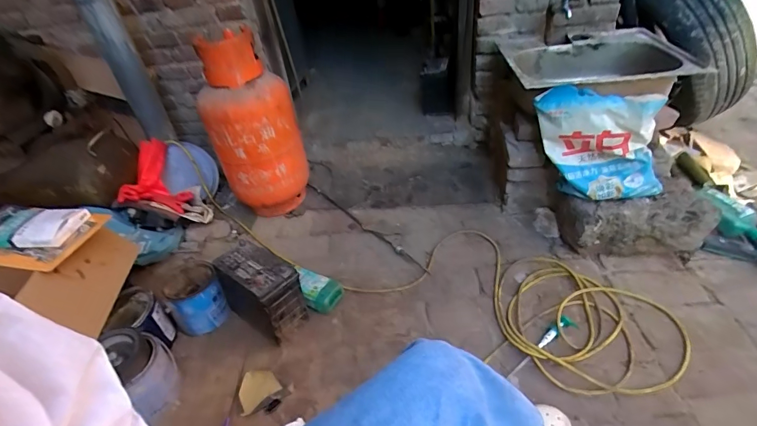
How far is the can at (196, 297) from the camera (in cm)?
116.0
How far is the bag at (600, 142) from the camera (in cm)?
111.3
